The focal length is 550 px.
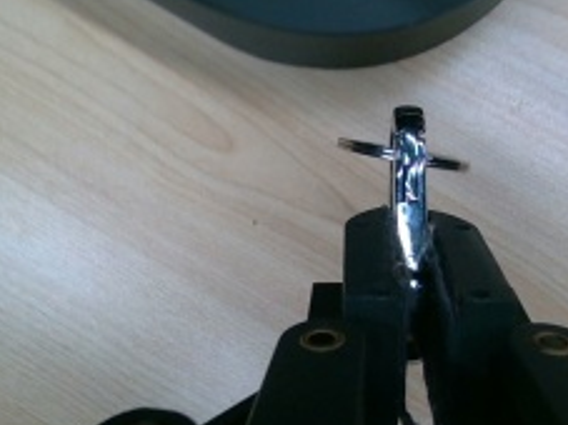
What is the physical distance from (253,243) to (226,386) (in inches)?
1.79

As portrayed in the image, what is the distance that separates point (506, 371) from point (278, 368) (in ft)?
0.101

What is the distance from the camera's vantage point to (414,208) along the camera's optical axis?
3.24 inches

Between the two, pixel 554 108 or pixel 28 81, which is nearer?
pixel 554 108

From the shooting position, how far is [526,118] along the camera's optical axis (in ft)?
0.541

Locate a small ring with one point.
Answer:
(404, 161)

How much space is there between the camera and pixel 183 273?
17.5 centimetres

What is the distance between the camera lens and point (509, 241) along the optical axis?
6.43 inches

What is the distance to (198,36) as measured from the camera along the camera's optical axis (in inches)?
7.05

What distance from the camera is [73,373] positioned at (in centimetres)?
17.7

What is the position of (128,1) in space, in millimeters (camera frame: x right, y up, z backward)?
(-48, 66, -183)

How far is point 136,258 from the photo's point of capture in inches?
6.97

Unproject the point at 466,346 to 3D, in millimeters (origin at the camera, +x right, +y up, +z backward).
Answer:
(26, -19, -75)

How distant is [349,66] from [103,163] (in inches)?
3.24

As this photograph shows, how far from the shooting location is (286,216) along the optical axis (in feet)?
0.566

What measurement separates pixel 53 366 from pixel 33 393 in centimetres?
1.1
